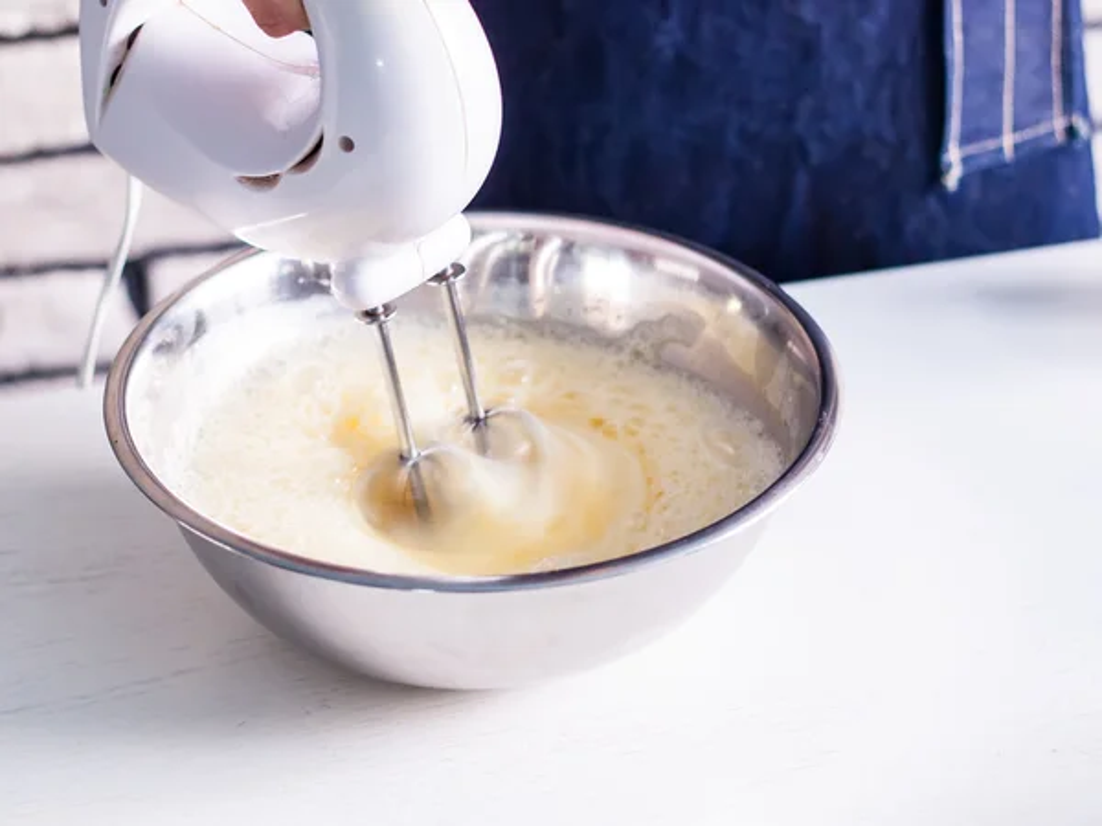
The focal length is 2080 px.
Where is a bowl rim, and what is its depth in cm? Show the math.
Location: (511, 580)
Endpoints: (120, 459), (836, 404)
Apparent size = sqrt((836 - 120)^2 + (459 - 404)^2) = 718 px
True size: about 23.8 cm
Depth = focal length * true size / apparent size = 2080 * 23.8 / 718 = 68.9 cm
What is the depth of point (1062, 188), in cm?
107.3
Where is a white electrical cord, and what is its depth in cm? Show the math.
Location: (111, 283)
Endpoints: (81, 388), (140, 182)
Apparent size = sqrt((140 - 81)^2 + (388 - 182)^2) = 214 px
True size: about 8.5 cm
Depth = focal length * true size / apparent size = 2080 * 8.5 / 214 = 82.6 cm
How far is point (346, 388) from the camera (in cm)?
84.6
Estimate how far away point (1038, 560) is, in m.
0.790
